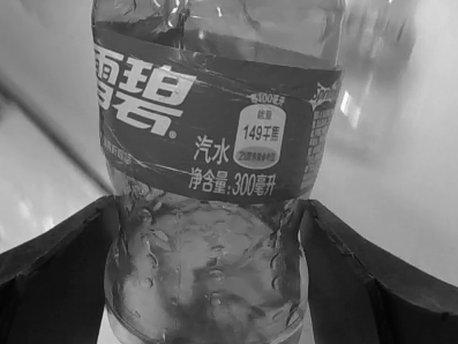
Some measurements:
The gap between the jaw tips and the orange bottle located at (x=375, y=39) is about 9.4 inches.
